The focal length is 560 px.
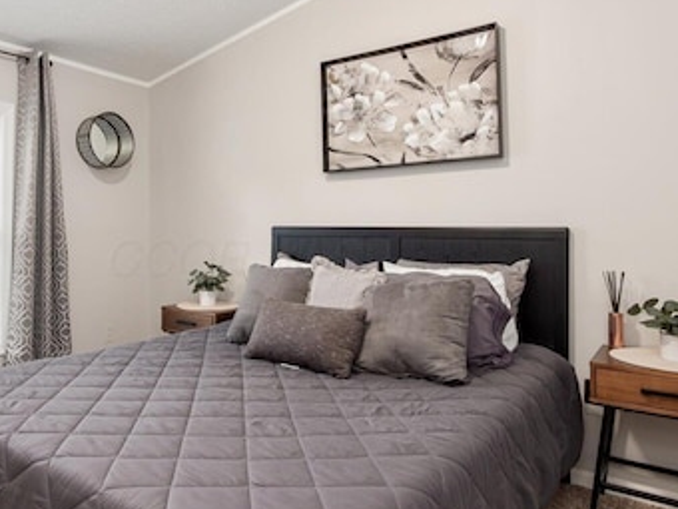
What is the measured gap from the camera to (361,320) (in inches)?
89.7

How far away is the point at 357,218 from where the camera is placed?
128 inches

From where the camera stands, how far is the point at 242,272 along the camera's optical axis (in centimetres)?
371

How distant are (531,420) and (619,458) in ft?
3.03

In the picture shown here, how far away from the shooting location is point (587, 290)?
2717 millimetres

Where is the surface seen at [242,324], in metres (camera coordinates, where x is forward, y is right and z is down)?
(2.60, -0.47, 0.33)

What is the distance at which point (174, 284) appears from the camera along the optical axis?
403cm

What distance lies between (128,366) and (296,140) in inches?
72.8

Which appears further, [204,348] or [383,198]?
[383,198]

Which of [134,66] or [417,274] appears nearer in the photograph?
[417,274]

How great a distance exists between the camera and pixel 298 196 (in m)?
3.46

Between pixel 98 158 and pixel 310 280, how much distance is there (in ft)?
6.51

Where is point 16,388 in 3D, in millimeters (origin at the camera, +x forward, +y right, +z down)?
(1717, -1084, 452)

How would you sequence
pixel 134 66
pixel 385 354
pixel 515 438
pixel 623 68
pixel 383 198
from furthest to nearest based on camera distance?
pixel 134 66 → pixel 383 198 → pixel 623 68 → pixel 385 354 → pixel 515 438

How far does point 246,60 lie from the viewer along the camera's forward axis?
12.0 feet

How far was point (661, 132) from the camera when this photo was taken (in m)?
2.56

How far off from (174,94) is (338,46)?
1385mm

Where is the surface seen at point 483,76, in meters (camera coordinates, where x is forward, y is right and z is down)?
(2.84, 0.66, -0.84)

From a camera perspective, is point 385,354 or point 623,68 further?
point 623,68

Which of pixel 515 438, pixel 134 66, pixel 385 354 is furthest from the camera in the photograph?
pixel 134 66

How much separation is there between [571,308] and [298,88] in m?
1.92

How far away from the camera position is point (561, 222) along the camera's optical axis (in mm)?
2761

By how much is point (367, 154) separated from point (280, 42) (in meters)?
1.01
